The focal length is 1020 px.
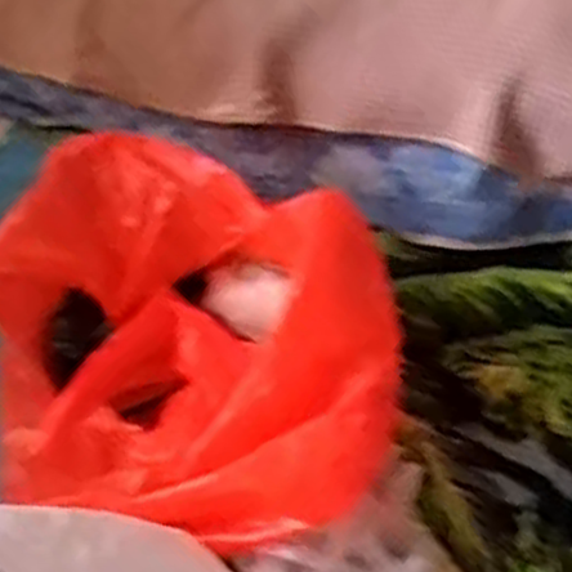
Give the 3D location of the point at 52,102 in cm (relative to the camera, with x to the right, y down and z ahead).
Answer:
(-19.3, -15.2, 84.4)

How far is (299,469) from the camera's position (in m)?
0.578

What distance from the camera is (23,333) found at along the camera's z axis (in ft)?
2.389

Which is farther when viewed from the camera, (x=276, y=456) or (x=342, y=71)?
(x=342, y=71)

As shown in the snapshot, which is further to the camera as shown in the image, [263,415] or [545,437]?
[545,437]

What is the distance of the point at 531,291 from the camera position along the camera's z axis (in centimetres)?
73.0

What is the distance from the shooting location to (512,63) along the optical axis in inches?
26.99

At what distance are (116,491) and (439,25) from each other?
1.261 ft

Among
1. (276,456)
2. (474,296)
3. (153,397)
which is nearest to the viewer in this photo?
(276,456)

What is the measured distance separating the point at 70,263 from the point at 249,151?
0.174 metres

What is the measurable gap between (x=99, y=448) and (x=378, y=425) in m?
0.173

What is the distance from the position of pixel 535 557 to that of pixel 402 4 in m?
0.392

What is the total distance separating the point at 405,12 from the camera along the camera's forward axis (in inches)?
28.72

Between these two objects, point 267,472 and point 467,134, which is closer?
point 267,472

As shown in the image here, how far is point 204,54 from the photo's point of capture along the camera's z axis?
804mm

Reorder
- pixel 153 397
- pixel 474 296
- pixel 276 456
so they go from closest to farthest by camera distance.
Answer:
pixel 276 456
pixel 153 397
pixel 474 296

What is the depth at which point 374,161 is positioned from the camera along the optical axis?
2.534ft

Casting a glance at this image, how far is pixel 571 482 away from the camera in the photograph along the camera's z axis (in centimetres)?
65.5

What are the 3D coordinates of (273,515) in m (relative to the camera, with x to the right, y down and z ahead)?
(-0.007, 0.129, 0.583)

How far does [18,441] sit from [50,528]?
219mm

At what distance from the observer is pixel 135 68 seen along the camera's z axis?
81.6cm

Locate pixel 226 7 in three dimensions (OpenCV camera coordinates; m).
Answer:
(-0.047, -0.220, 0.795)

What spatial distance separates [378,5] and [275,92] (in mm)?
100
